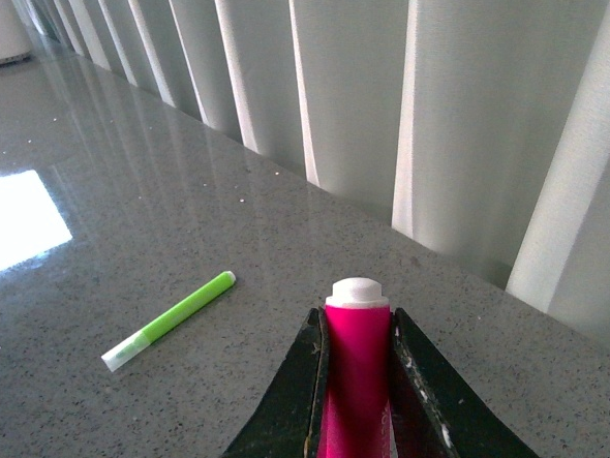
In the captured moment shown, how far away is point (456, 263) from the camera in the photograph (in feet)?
1.455

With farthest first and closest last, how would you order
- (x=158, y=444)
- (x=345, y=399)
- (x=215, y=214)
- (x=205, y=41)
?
(x=205, y=41)
(x=215, y=214)
(x=158, y=444)
(x=345, y=399)

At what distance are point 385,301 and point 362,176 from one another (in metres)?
0.398

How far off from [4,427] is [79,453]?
0.072 m

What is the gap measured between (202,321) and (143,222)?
19.3cm

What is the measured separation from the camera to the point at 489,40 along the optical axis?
0.308 m

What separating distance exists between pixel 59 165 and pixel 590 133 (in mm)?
702

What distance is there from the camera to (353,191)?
504 mm

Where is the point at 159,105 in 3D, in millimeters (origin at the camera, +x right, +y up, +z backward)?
(-287, 244, -817)

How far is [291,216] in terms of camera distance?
489 mm

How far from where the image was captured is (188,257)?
44.8cm

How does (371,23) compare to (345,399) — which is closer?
(345,399)

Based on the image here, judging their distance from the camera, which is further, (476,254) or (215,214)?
(215,214)

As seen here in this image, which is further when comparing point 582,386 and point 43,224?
point 43,224

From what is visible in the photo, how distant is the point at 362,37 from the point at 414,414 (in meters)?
0.386

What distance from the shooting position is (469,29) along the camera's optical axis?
305 millimetres

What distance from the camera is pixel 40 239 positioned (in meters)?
0.505

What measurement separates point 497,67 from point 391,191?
0.183 metres

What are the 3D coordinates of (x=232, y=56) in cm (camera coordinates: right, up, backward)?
(-9.6, 22.8, -54.3)

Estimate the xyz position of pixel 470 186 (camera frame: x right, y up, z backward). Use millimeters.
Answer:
(159, 41, -390)

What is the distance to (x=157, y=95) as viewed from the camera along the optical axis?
33.80 inches

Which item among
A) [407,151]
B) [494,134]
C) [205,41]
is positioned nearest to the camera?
[494,134]

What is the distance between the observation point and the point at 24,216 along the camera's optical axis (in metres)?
0.550
